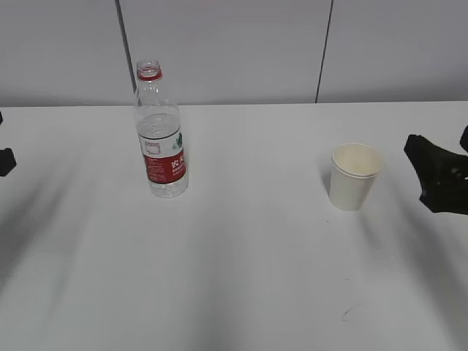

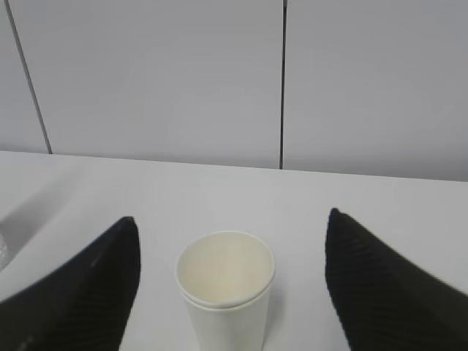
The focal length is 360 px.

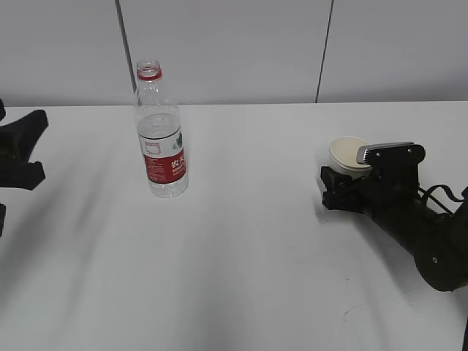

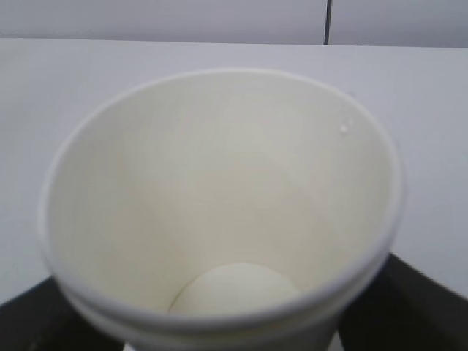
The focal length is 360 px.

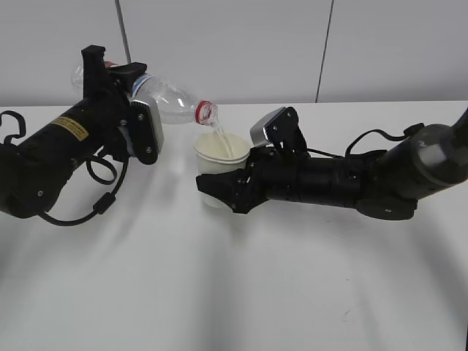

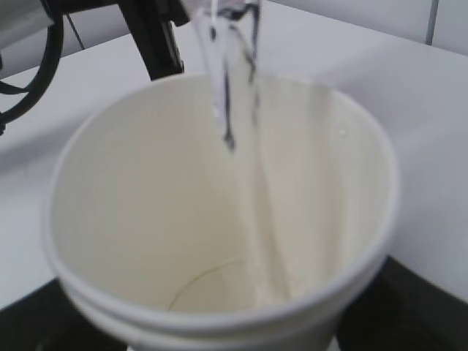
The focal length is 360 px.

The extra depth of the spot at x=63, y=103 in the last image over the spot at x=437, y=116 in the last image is 0.18m.
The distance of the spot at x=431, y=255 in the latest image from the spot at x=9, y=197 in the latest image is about 0.34m.
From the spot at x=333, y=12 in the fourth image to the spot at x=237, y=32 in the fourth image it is 0.09m.
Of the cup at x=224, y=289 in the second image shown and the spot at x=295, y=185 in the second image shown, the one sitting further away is the spot at x=295, y=185 in the second image shown.
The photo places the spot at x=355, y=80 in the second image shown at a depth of 0.48m.
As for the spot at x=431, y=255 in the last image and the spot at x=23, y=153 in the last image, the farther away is the spot at x=23, y=153 in the last image.
